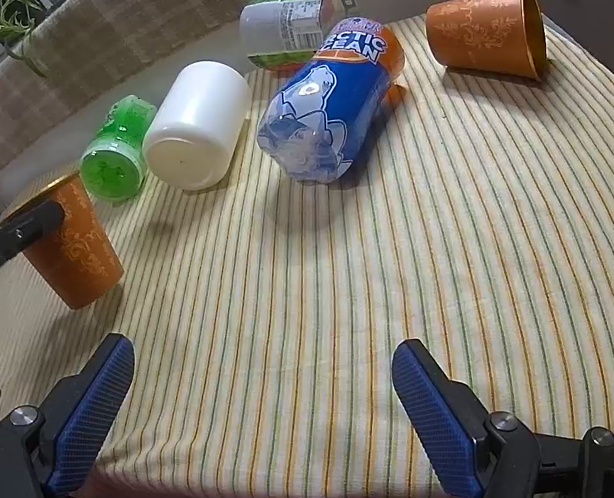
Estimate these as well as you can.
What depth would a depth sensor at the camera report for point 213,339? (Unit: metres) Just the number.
0.224
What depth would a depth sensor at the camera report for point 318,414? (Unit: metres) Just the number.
0.176
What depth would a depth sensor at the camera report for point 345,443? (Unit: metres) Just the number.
0.163
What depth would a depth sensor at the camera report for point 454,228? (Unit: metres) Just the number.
0.206
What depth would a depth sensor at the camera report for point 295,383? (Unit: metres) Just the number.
0.189
